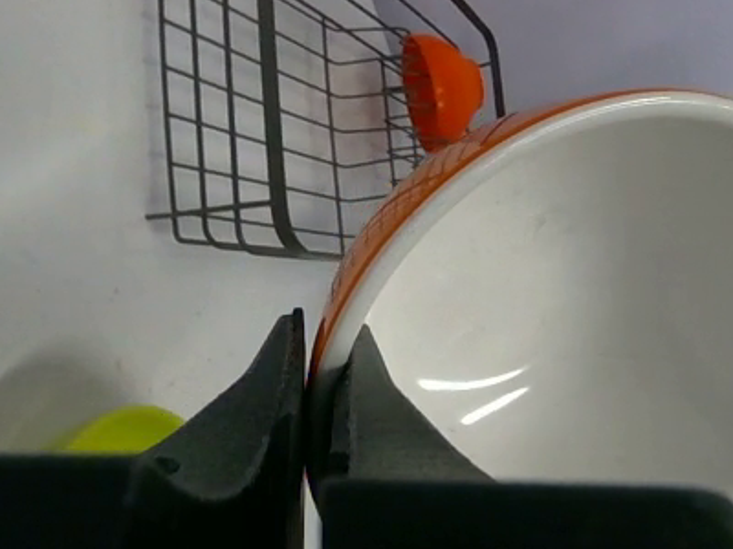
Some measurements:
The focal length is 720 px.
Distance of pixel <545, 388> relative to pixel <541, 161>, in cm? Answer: 6.4
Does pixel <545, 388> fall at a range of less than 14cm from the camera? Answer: Nope
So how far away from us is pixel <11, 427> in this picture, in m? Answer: 0.337
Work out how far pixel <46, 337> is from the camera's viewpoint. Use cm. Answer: 35.9
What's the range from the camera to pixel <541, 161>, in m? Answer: 0.159
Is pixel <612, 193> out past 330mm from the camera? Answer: Nope
